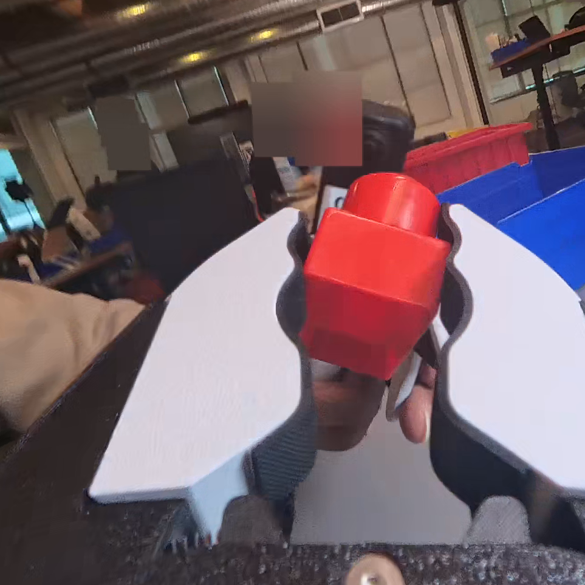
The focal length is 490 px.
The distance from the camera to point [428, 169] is 88.3 centimetres.
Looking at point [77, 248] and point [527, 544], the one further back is point [77, 248].
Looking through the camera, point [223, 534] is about 6.3 centimetres away.
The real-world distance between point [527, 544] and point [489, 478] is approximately 1.0 centimetres.
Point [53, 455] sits 7.5 centimetres from the camera.
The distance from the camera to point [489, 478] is 6.7 centimetres.
